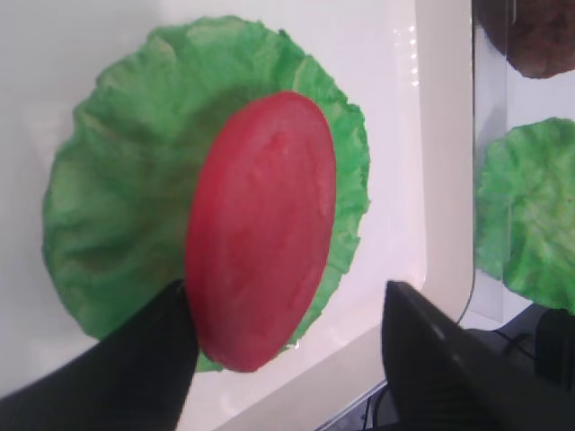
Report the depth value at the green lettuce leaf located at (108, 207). The green lettuce leaf located at (108, 207) sits about 5.0 inches away.
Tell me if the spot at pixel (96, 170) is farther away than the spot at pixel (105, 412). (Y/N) Y
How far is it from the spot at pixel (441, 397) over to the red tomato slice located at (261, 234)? roughly 2.2 inches
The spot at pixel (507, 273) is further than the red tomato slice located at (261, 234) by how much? I'd say 6.6 inches.
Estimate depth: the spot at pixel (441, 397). 3.2 inches from the camera.
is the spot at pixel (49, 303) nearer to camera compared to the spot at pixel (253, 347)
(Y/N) N
